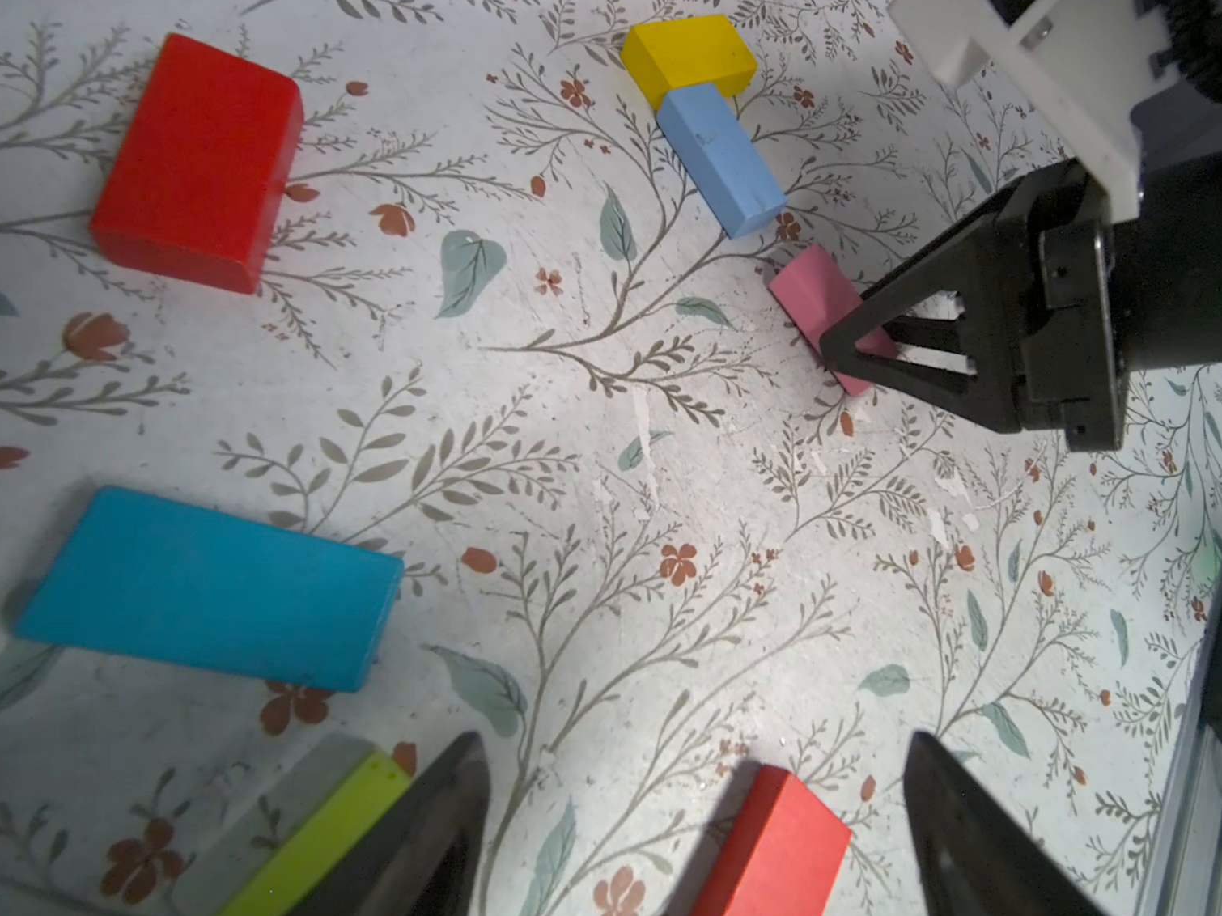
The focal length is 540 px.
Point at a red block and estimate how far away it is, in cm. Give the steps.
Pixel: (765, 851)
Edge pixels: (721, 847), (828, 900)
Size in pixels = √((828 − 721)² + (900 − 847)²) = 119 px
Real size ≈ 3.3 cm
Depth = focal length × real size / size in pixels = 540 × 3.3 / 119 = 15.0 cm
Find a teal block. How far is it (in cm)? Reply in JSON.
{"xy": [211, 588], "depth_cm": 11.6}
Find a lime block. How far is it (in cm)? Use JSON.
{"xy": [312, 843], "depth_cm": 11.1}
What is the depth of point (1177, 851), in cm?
25.6
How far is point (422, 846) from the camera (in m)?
0.073
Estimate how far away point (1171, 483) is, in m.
0.361
